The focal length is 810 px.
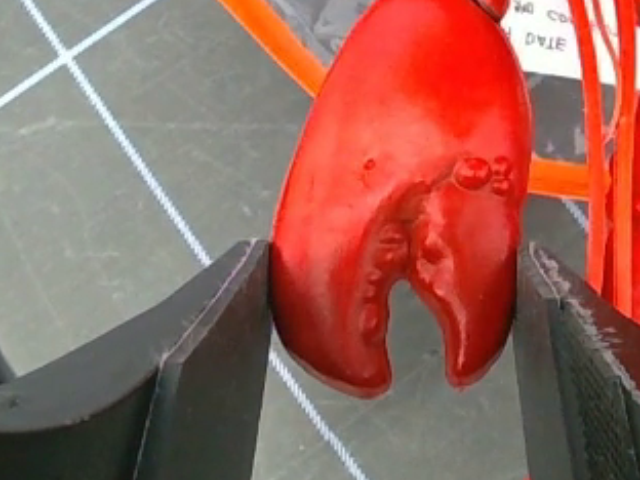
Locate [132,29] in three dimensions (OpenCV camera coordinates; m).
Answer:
(-0.065, -0.074, 0.284)

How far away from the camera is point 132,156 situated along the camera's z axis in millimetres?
280

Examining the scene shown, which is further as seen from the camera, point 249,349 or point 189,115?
point 189,115

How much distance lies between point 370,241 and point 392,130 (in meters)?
0.019

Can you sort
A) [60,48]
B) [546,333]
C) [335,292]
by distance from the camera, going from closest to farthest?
1. [546,333]
2. [335,292]
3. [60,48]

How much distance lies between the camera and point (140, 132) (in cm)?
28.0

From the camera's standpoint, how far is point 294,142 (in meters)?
0.274

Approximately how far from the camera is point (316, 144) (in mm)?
140

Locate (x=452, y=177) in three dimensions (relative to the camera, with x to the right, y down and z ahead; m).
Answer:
(0.022, -0.011, 0.134)

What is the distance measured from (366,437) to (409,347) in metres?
0.031

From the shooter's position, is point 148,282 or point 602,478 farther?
point 148,282

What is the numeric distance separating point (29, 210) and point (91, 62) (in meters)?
0.055

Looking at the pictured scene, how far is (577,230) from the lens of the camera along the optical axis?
0.259 m

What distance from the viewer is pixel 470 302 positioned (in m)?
0.133

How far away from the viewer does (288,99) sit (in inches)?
10.83

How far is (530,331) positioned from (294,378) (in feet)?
0.493

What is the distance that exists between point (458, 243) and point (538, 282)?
1.8 centimetres

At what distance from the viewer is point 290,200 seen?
140mm

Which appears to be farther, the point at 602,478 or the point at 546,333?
the point at 546,333

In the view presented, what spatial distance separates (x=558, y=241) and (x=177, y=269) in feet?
0.415

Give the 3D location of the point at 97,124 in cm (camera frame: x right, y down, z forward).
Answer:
(-7.6, -4.0, 28.2)

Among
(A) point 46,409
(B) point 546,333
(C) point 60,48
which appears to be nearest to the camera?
(A) point 46,409

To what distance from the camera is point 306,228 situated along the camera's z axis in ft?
0.446
